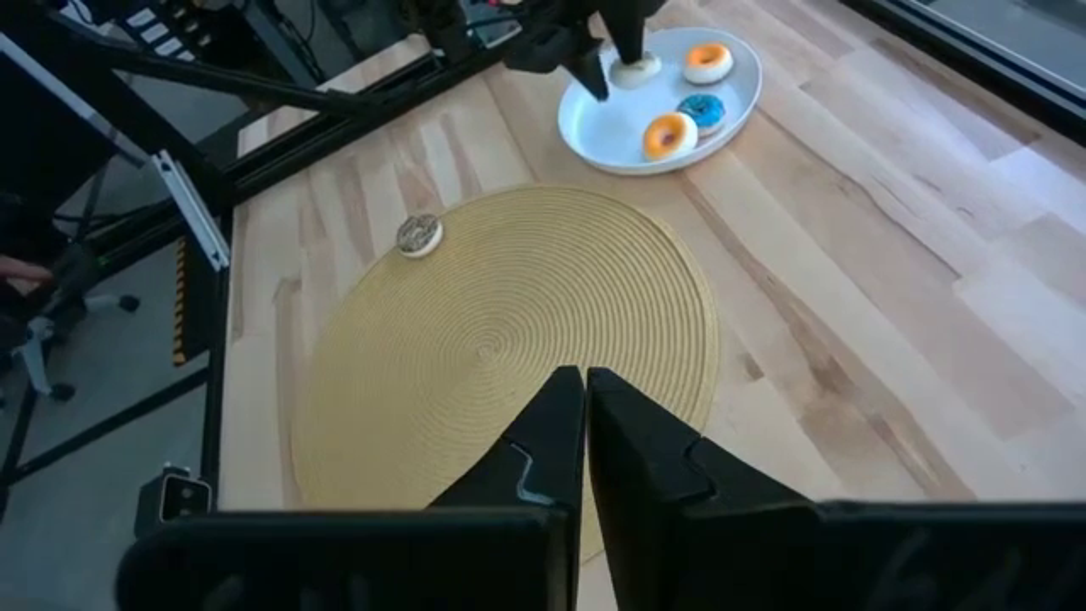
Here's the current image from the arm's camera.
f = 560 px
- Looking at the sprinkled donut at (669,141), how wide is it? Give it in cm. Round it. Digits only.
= 5
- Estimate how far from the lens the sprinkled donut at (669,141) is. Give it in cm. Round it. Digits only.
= 49
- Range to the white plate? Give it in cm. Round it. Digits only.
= 56
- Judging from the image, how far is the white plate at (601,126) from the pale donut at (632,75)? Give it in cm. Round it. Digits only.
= 6
